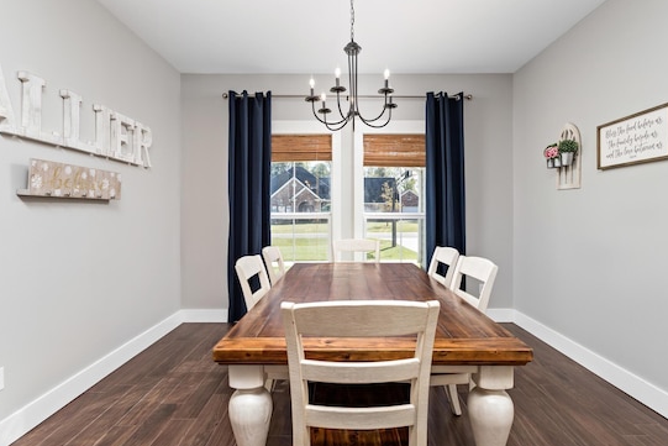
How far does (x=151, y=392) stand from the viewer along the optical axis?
277 cm

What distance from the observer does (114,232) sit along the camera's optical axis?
3.22 m

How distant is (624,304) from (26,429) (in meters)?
3.71

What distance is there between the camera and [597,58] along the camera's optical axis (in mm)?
3129

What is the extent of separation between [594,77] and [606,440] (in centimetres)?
250

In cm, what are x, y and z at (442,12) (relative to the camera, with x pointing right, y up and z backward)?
(81, 157, -317)

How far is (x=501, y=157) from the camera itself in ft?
14.9

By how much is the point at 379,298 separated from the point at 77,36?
2.61m

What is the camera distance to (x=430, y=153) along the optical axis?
172 inches

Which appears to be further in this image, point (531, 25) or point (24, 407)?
point (531, 25)

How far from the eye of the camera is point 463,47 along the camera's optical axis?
3816mm

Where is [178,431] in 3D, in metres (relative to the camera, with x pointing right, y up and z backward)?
(-0.84, -1.13, -2.26)

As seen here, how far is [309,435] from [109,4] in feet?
10.7

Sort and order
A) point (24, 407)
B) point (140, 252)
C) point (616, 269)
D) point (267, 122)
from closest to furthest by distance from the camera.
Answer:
1. point (24, 407)
2. point (616, 269)
3. point (140, 252)
4. point (267, 122)

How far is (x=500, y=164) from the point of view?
178 inches

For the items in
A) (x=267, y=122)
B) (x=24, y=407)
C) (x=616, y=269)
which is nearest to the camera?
(x=24, y=407)

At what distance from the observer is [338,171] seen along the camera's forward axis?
4.55 m

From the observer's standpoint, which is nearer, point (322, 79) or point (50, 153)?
point (50, 153)

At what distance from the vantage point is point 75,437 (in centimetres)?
220

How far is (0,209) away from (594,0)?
3.94 metres

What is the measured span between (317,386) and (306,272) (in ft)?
3.32

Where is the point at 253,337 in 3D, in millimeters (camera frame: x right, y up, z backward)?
(-273, -391, -1422)

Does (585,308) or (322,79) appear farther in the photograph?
(322,79)
